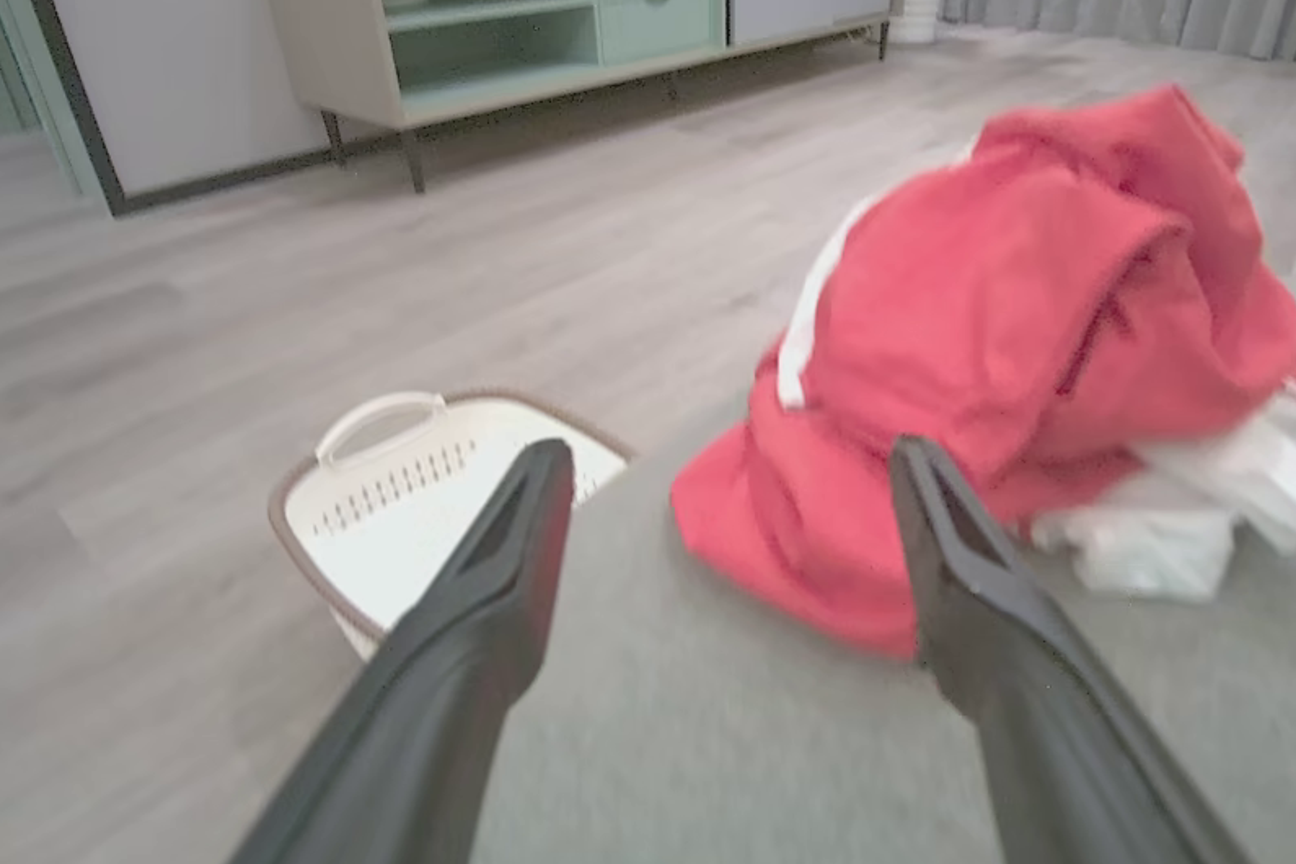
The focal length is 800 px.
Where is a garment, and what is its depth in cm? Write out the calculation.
Pixel: (1057, 317)
Edges: (704, 560), (1238, 182)
Apparent size = sqrt((1238 - 704)**2 + (560 - 182)**2) = 654 px
Physical size ~ 18.3 cm
Depth = focal length * physical size / apparent size = 800 * 18.3 / 654 = 22.4 cm
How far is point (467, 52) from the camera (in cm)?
180.5
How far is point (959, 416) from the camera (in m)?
0.21
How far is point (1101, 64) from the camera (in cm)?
287.9
